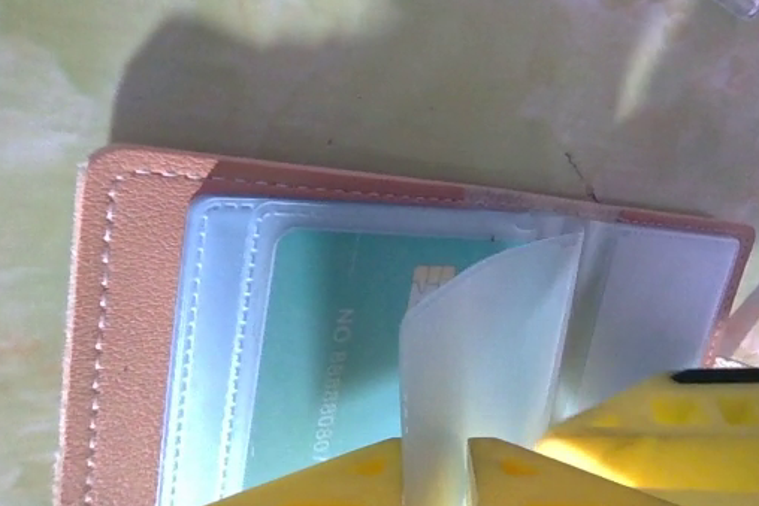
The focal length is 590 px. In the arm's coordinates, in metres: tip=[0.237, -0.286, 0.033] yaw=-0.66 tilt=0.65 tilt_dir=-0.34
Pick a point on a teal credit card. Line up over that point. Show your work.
Teal credit card: pixel (338, 354)
Going straight down, the gripper lands at: (432, 422)
Offset right in the picture ≈ -0.012 m
Offset up in the picture ≈ 0.012 m
Picture right, in the arm's axes = (cos(yaw), sin(yaw)) = (cos(-0.66), sin(-0.66)) = (0.790, -0.613)
Picture up, in the arm's axes = (-sin(yaw), cos(yaw)) = (0.613, 0.790)
Move = offset right · picture right + offset up · picture up = -0.012 · (0.790, -0.613) + 0.012 · (0.613, 0.790) = (-0.002, 0.017) m
Target = tip + move = (0.237, -0.286) + (-0.002, 0.017) = (0.235, -0.269) m
Distance to move = √((-0.002)² + 0.017²) = 0.017 m
Lined up to begin with (within 0.02 m)? 0.017 < 0.02, so yes
